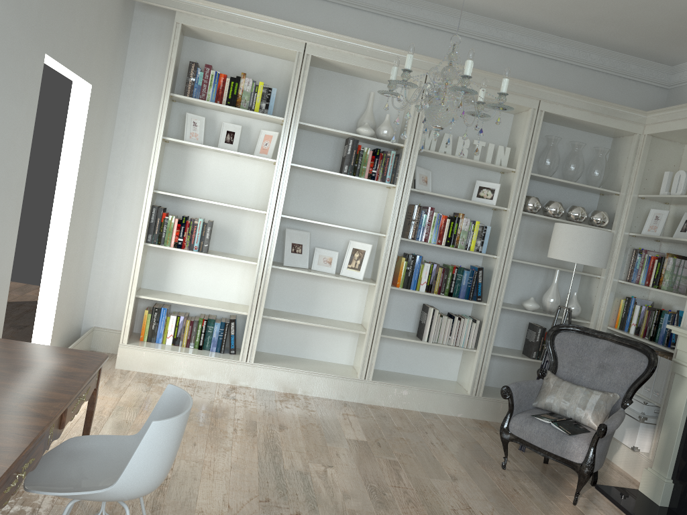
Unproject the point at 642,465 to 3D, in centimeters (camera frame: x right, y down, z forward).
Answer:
(217, 151, 432)

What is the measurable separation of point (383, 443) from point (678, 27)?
3.76 meters

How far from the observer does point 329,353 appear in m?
5.19

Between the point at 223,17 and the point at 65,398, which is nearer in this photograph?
the point at 65,398

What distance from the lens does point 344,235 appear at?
5.09 metres

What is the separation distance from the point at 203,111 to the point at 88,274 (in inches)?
62.8

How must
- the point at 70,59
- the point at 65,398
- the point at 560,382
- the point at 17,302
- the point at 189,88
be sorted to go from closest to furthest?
the point at 65,398
the point at 70,59
the point at 560,382
the point at 189,88
the point at 17,302

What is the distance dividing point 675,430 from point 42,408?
3759mm

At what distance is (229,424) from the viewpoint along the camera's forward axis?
3894mm

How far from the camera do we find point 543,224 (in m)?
5.37

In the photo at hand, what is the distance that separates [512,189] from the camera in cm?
491

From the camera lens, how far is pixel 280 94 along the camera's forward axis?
489cm

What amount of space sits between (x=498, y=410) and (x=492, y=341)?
1.96 ft

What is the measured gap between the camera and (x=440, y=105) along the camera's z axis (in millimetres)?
2716

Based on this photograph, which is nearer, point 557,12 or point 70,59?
point 70,59

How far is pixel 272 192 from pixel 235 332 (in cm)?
117

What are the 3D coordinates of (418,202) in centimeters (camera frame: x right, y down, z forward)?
(65, -47, 516)

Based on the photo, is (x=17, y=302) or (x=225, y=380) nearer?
(x=225, y=380)

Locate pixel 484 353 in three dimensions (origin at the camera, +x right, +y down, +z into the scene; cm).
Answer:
(118, 80, 500)

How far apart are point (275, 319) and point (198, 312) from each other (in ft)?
2.32

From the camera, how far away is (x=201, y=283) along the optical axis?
195 inches

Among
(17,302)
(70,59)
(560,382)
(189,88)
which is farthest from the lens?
(17,302)

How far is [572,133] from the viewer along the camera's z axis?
532 cm
